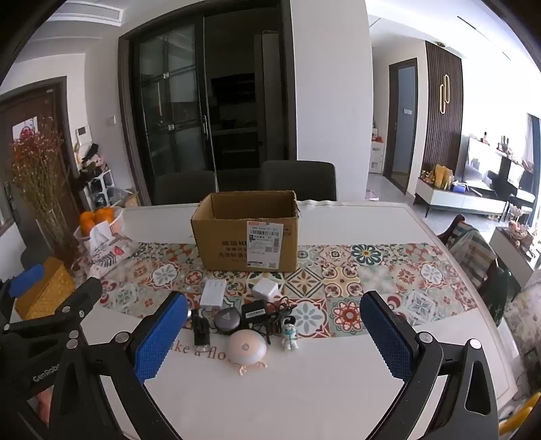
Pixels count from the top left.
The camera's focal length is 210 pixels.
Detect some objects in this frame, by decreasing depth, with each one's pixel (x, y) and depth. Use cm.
- dark gray chair: [316, 181], 96.2 cm
- dark gray chair: [186, 187], 91.6 cm
- orange fruit: [102, 215], 60.9 cm
- white power adapter: [212, 296], 42.8 cm
- white power adapter: [265, 289], 42.7 cm
- brown cardboard box: [225, 225], 42.4 cm
- black power adapter: [254, 312], 37.5 cm
- white astronaut figurine: [289, 342], 33.3 cm
- pink round device: [246, 347], 30.9 cm

